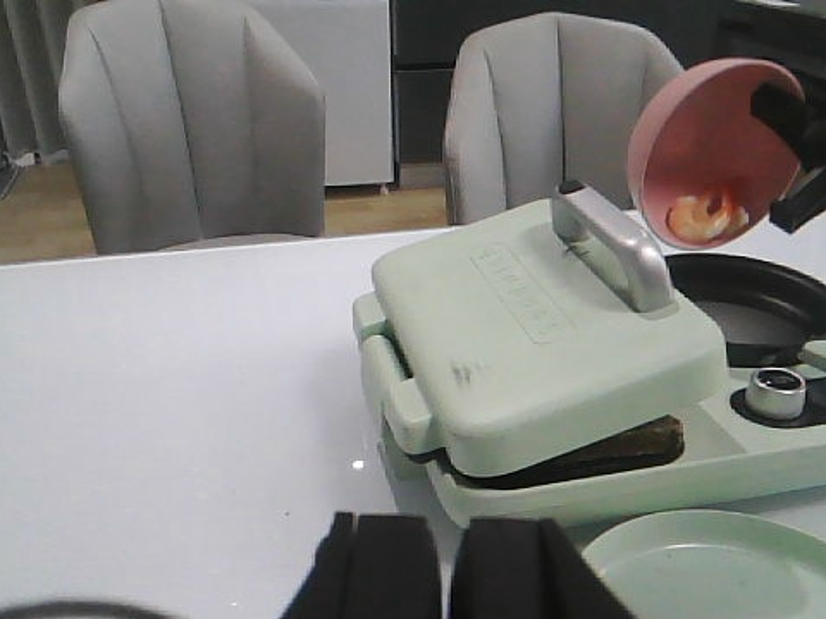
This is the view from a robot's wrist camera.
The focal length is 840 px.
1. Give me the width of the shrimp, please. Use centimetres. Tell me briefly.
Somewhere near 3.5 cm.
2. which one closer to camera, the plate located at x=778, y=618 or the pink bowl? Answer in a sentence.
The plate is in front.
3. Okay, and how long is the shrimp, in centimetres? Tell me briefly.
Maybe 5.7 cm.
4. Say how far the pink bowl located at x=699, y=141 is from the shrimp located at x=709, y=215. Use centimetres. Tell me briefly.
5.3 cm or so.
